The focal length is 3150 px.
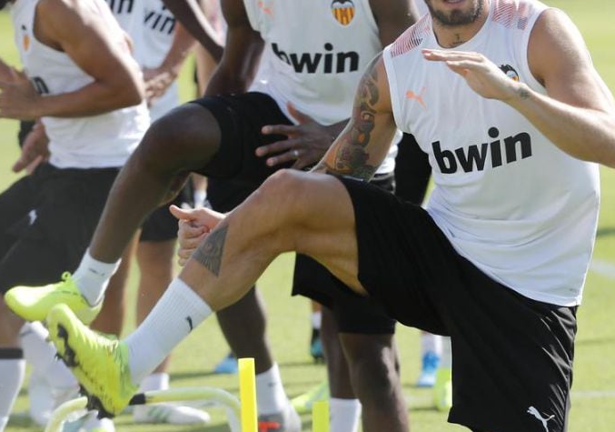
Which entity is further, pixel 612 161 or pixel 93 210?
pixel 93 210

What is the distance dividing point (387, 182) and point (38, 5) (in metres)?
1.73

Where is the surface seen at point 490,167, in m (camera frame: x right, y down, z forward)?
(0.57, -0.15, 9.84)

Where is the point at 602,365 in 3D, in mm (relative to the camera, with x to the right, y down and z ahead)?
(1548, 781, 16491)

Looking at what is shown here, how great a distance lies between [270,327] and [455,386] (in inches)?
347

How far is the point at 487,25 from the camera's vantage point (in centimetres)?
975

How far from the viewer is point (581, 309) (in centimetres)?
1894

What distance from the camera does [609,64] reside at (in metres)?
45.3

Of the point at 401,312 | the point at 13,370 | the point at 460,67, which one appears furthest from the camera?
the point at 13,370

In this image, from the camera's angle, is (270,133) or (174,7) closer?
(270,133)

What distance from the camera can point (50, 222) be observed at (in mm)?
13325

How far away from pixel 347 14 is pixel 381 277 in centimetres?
231

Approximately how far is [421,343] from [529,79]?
7.61 m

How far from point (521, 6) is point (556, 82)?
1.58 ft

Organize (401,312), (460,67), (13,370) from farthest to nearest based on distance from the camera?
1. (13,370)
2. (401,312)
3. (460,67)

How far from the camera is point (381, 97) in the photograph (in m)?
10.3

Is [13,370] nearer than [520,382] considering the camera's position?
No

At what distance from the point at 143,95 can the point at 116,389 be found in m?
4.30

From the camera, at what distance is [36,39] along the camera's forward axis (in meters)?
13.2

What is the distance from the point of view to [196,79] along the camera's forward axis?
19.5 m

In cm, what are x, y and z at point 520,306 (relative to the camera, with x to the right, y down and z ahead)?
(66, 28, 977)

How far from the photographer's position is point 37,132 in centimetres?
1417

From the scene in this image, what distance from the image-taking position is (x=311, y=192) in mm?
9618
